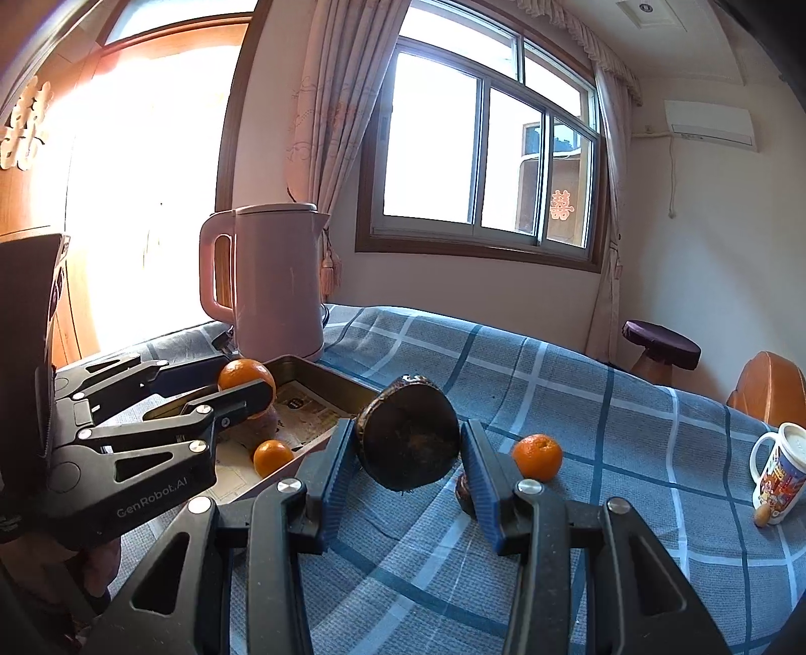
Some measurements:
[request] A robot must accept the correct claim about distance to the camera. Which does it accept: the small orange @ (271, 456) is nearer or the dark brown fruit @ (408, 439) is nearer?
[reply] The dark brown fruit is nearer.
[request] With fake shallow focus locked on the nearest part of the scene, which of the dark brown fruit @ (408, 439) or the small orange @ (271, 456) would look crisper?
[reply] The dark brown fruit.
